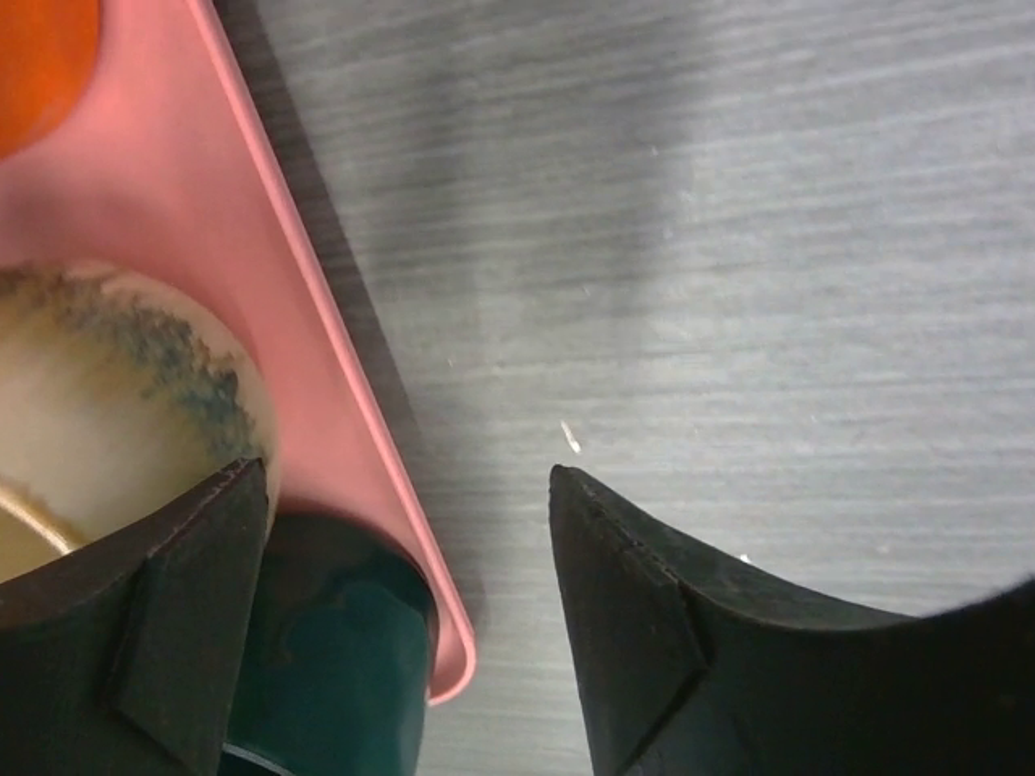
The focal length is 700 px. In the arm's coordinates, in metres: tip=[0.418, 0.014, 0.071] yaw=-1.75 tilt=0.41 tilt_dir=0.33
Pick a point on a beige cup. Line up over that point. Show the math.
Beige cup: at (47, 396)
Going straight down, the gripper lands at: (448, 363)
Gap right in the picture ~ -0.065 m
Gap up in the picture ~ 0.023 m (as if seen from straight overhead; perspective puts the point's pixel below the landing spot)
Picture right, in the arm's axes = (cos(yaw), sin(yaw)) = (cos(-1.75), sin(-1.75)) = (-0.178, -0.984)
Picture up, in the arm's axes = (-sin(yaw), cos(yaw)) = (0.984, -0.178)
Move = gap right * picture right + gap up * picture up = -0.065 * (-0.178, -0.984) + 0.023 * (0.984, -0.178) = (0.034, 0.060) m
New position = tip + move = (0.418, 0.014) + (0.034, 0.060) = (0.452, 0.074) m
Length of the move = sqrt(0.034**2 + 0.060**2) = 0.069 m
Lined up before the move (within 0.02 m)? 0.069 >= 0.02, so no
